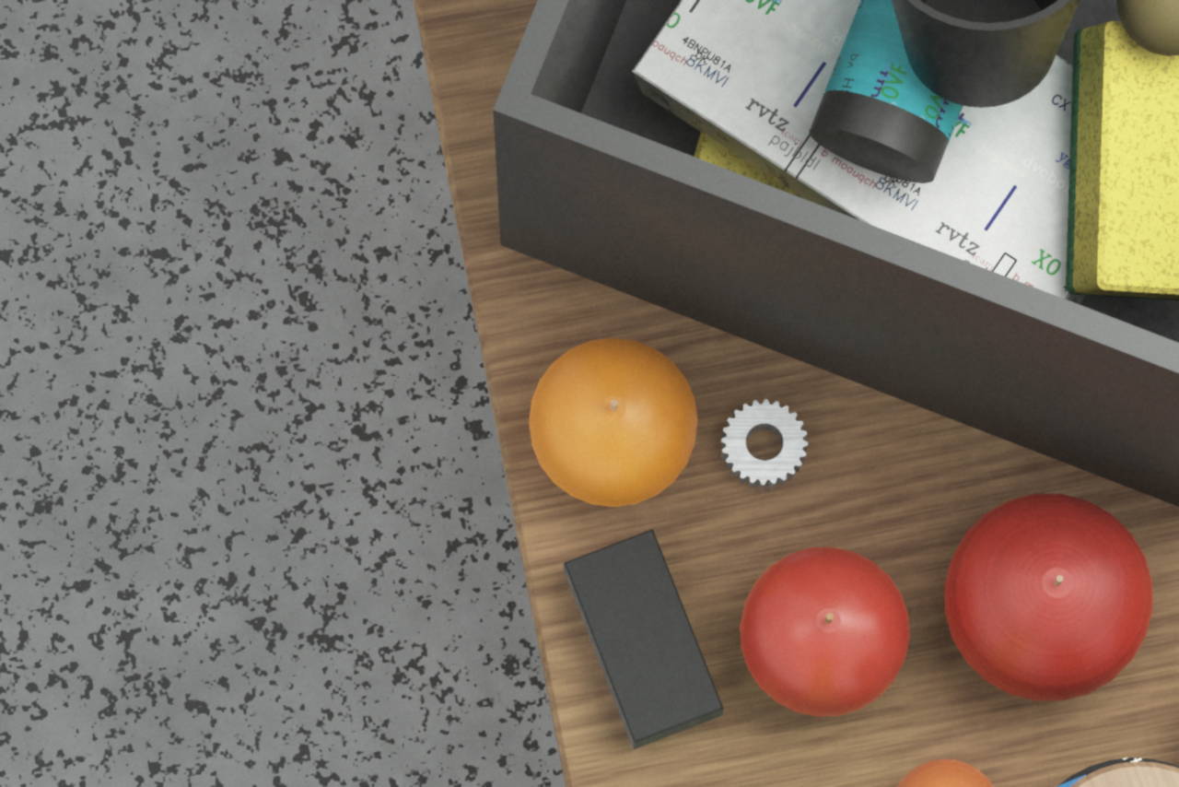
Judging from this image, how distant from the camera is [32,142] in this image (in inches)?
116.64

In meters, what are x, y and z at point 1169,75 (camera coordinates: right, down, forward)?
(0.212, -0.116, 1.924)

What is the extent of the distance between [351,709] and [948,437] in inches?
36.53

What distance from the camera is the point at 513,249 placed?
204.1 cm

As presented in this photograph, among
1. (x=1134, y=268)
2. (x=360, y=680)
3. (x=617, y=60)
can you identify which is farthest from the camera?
(x=360, y=680)

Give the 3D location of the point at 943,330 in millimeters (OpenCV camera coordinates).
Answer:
(127, -23, 1888)

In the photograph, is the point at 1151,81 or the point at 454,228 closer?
the point at 1151,81

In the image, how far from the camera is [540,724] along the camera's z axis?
2.90 m

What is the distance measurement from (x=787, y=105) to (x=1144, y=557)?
0.22m

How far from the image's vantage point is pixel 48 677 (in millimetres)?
2906

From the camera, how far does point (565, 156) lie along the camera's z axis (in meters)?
1.85

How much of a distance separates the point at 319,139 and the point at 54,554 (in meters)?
0.28

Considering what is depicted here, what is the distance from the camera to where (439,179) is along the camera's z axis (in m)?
2.96

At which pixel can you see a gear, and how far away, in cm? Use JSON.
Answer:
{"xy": [774, 424], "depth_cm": 201.7}

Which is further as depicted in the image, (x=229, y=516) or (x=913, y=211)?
(x=229, y=516)

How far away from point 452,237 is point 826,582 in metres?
1.02

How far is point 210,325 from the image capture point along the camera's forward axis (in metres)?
2.94

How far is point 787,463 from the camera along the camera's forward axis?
2.02 meters
